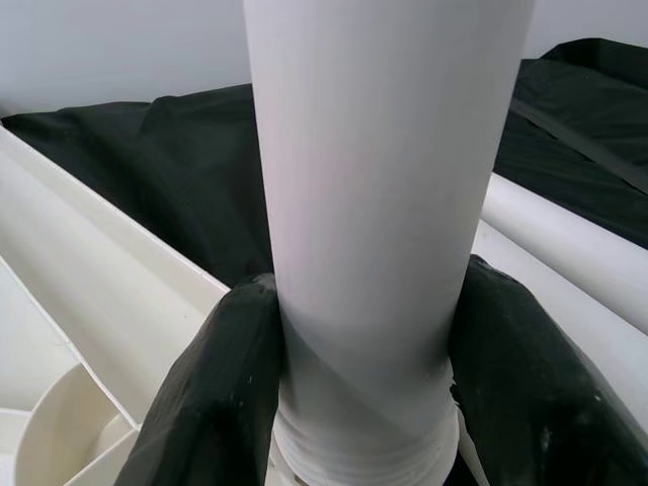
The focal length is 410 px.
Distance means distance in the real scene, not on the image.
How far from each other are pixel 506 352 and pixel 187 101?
41.3cm

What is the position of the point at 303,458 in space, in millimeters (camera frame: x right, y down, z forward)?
(-4, 49, 91)

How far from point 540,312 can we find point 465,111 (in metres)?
0.039

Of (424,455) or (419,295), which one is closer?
(419,295)

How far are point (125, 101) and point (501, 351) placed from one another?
0.483m

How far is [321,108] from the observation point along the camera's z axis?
54 mm

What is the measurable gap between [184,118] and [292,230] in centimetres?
35.7

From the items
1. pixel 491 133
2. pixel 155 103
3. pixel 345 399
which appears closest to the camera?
pixel 491 133

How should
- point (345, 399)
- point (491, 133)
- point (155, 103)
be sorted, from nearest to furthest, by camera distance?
point (491, 133)
point (345, 399)
point (155, 103)

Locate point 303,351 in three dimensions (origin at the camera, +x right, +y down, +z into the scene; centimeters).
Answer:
(-0.4, 2.1, 7.6)

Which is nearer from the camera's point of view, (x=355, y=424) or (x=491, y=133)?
(x=491, y=133)

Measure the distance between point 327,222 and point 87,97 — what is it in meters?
0.481

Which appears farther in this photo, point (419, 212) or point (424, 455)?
point (424, 455)

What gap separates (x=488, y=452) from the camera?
68 mm

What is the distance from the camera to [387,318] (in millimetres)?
67

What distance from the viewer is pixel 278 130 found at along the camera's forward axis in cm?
5.9

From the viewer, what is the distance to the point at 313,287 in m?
0.067

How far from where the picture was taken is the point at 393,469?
0.089m

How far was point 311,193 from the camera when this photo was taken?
0.059 metres

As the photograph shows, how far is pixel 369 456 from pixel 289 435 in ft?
0.061

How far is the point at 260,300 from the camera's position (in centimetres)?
7.4

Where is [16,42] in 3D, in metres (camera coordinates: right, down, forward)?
(-0.303, -0.194, 0.402)

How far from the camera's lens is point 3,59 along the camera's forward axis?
0.409 m
